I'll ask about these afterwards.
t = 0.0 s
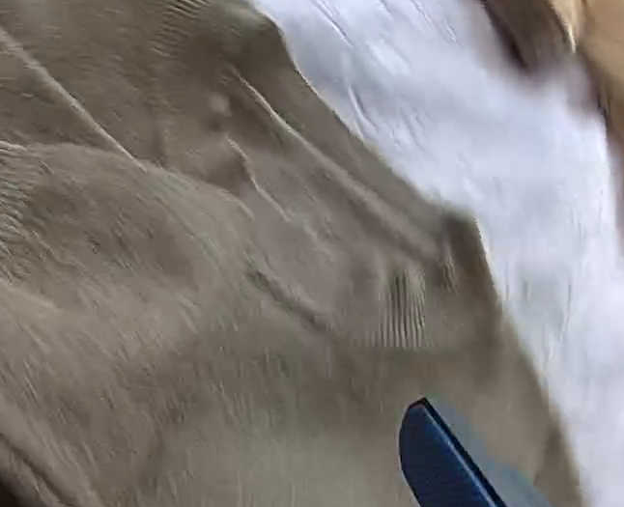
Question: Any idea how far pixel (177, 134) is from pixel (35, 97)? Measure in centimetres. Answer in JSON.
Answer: {"value_cm": 4.5}

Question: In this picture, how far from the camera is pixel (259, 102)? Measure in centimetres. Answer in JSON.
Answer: {"value_cm": 19.7}

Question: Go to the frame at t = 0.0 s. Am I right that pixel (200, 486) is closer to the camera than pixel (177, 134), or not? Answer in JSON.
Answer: {"value": true}

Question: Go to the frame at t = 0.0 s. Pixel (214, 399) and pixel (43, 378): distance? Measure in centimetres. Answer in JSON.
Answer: {"value_cm": 4.9}

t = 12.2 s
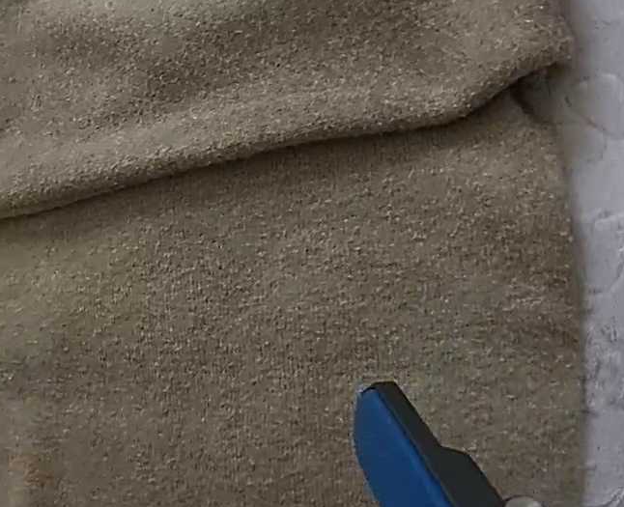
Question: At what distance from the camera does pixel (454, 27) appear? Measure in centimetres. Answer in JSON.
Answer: {"value_cm": 16.1}

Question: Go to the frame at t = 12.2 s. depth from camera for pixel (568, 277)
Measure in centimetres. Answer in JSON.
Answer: {"value_cm": 14.9}

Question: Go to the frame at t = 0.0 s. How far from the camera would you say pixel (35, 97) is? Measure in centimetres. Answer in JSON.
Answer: {"value_cm": 14.7}

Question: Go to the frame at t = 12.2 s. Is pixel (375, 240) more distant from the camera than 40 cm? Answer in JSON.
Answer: {"value": false}

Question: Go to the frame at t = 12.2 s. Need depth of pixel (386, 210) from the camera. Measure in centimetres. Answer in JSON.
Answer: {"value_cm": 16.9}

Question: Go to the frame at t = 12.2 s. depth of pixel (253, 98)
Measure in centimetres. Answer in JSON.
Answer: {"value_cm": 18.1}

